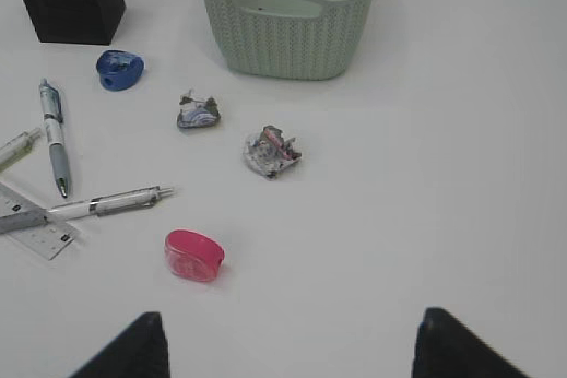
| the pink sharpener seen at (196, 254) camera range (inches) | 14 |
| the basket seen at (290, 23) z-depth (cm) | 48 |
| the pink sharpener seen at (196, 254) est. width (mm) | 40 |
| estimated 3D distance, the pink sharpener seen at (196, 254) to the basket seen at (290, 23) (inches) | 9 |
